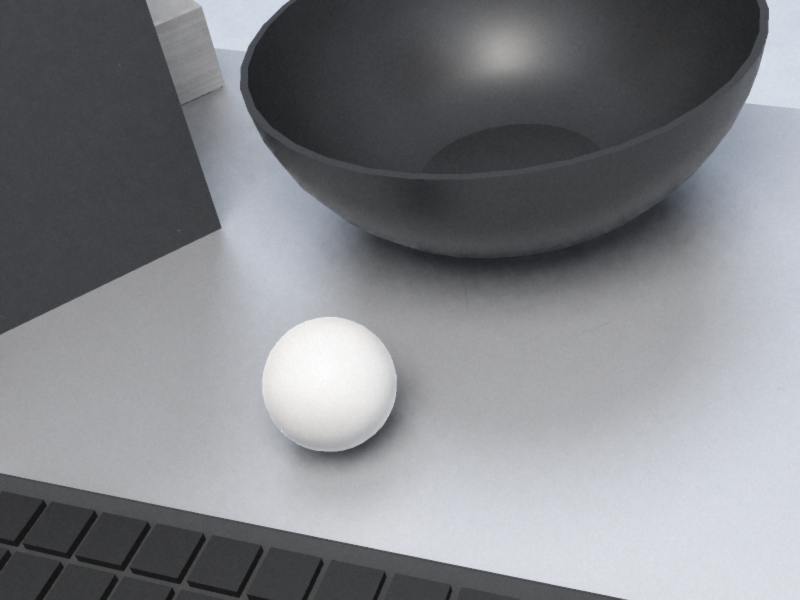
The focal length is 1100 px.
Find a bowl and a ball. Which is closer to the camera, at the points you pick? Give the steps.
Bowl: at (499, 111), depth ≈ 48.9 cm
Ball: at (329, 384), depth ≈ 33.1 cm
Compare the depths: 33.1 < 48.9
Closer to the camera: ball
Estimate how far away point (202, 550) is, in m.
0.319
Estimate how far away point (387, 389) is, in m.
0.342
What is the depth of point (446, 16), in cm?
49.6
